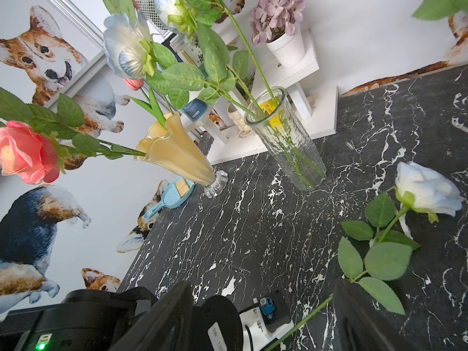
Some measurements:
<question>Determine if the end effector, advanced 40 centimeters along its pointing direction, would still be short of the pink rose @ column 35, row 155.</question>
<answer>Nope</answer>
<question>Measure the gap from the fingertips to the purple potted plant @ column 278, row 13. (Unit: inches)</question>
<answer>14.9</answer>
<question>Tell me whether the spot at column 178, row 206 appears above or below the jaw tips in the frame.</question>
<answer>Above</answer>
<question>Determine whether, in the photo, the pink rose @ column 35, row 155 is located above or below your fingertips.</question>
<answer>Above</answer>
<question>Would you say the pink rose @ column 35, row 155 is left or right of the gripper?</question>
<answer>left</answer>
